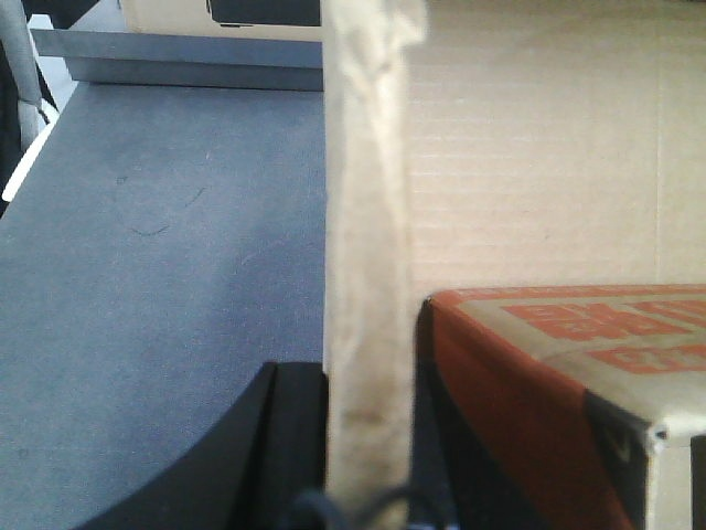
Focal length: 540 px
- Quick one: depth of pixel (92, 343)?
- 0.530 m
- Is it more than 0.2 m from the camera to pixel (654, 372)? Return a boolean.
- false
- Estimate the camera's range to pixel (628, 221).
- 0.272 m
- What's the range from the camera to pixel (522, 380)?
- 0.139 m
